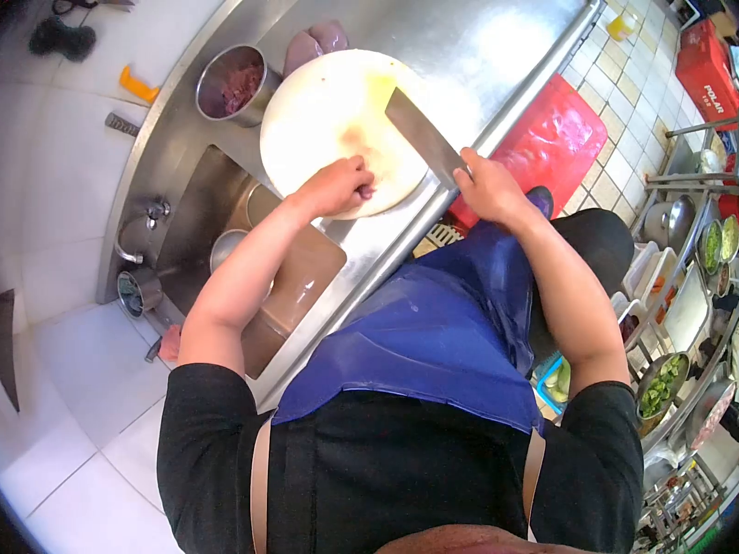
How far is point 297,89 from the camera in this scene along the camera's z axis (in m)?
0.479

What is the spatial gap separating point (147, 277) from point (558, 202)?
1360 mm

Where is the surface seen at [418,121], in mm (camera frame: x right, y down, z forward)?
(80, -252, 408)

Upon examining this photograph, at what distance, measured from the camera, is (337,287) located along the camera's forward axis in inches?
26.76

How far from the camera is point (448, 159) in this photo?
1.367 feet

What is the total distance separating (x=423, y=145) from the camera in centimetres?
43.9

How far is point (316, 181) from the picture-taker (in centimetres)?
43.5

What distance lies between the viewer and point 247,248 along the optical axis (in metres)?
0.373

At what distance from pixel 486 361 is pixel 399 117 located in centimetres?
40.3

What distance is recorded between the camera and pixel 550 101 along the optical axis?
666mm

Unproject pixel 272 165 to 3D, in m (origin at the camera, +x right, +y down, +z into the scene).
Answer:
(-0.202, -0.229, 0.536)

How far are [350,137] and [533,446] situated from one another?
0.550 m

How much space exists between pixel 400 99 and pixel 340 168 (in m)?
0.157

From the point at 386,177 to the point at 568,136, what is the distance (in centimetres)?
71.5

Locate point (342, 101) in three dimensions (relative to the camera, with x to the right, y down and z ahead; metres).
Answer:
(-0.055, -0.343, 0.481)

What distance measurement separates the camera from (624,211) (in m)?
1.137

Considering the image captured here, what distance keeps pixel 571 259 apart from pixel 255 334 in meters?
0.954

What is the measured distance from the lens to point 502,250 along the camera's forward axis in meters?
0.463
